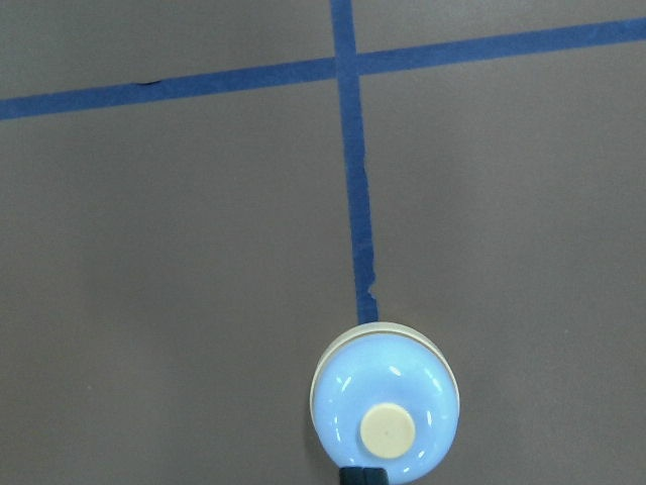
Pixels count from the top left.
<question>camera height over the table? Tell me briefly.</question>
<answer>The camera is 8.6 inches above the table.</answer>
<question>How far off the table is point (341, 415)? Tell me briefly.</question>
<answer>Relative to the table, the height of point (341, 415) is 1.6 inches.</answer>
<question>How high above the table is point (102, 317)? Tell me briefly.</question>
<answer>Point (102, 317) is 0.0 inches above the table.</answer>
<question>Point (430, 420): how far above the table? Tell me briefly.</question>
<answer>Measured up from the table, point (430, 420) is at 1.6 inches.</answer>
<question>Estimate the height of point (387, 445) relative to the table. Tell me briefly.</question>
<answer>Relative to the table, the height of point (387, 445) is 1.8 inches.</answer>
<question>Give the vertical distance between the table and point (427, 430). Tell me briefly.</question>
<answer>Relative to the table, the height of point (427, 430) is 1.6 inches.</answer>
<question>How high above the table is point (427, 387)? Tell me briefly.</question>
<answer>Point (427, 387) is 1.5 inches above the table.</answer>
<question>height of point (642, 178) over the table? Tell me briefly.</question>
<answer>Relative to the table, the height of point (642, 178) is 0.0 inches.</answer>
